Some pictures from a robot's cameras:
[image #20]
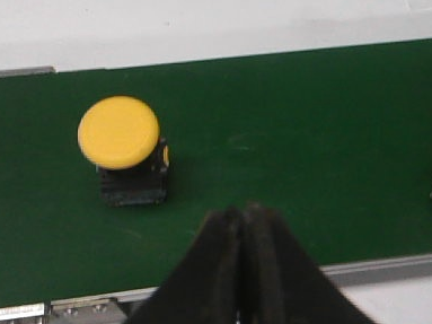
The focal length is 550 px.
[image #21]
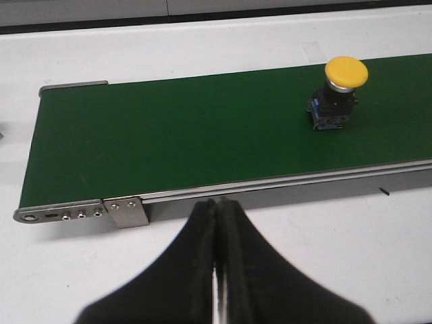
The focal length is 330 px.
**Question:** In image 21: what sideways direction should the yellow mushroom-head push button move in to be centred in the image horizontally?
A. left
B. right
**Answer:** A.

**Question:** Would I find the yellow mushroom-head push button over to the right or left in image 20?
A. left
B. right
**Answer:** A.

